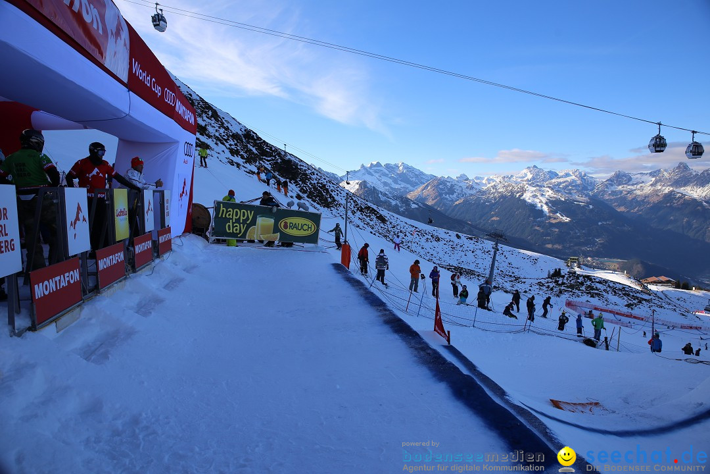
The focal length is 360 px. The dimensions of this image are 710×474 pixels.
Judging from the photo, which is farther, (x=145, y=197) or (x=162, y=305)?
(x=145, y=197)

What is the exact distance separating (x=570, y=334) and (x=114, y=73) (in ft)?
68.4

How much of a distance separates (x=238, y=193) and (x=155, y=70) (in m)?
15.3

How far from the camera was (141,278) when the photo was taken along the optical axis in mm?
6738

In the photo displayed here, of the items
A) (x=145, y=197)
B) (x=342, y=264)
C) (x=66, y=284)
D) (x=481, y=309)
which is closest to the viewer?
(x=66, y=284)

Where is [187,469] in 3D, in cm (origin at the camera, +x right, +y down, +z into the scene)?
(-131, 180, 284)

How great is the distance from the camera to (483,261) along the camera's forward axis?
6012cm

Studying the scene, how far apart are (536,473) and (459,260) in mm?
56286

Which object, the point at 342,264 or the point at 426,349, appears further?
the point at 342,264

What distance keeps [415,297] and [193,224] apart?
9562mm

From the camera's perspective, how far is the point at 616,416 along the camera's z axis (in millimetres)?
5969

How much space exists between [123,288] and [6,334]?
2.67 m

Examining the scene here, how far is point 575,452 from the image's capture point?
314 cm

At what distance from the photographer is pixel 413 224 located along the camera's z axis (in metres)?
70.9

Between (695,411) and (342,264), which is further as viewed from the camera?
(342,264)

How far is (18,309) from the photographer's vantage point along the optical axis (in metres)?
3.82

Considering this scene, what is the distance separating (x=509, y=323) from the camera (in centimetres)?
1555

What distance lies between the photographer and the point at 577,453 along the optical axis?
3295mm

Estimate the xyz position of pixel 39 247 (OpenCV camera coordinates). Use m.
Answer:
(-3.72, 0.12, 4.30)

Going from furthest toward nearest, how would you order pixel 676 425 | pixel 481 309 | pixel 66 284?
pixel 481 309
pixel 676 425
pixel 66 284

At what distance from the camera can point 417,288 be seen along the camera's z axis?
18594 millimetres

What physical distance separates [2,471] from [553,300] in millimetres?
40434

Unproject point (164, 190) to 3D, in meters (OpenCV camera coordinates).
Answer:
(-4.92, -1.19, 9.39)
